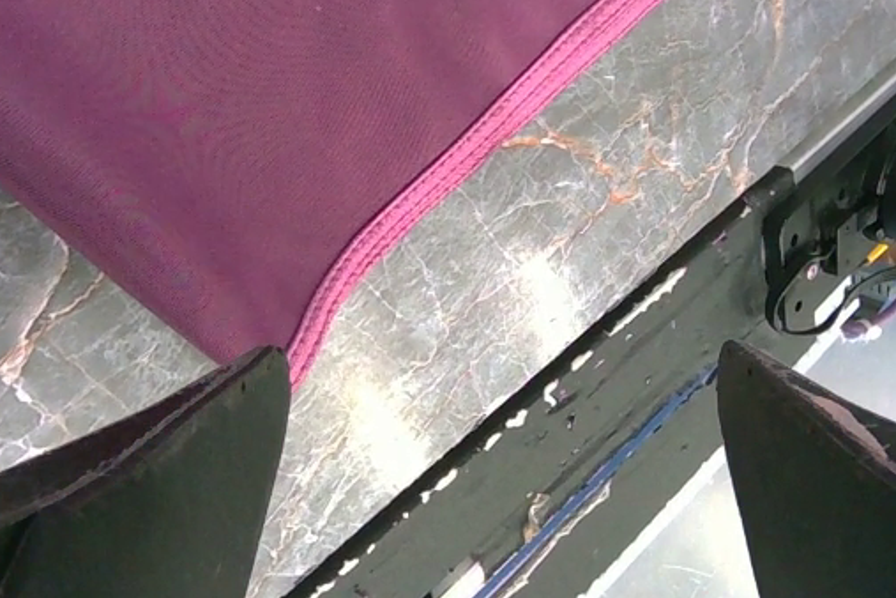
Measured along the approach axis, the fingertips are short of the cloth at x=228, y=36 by 6.5 cm.
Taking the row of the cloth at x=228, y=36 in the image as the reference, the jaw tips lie below it.
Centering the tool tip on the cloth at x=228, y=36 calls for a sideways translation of 5.9 cm to the left.
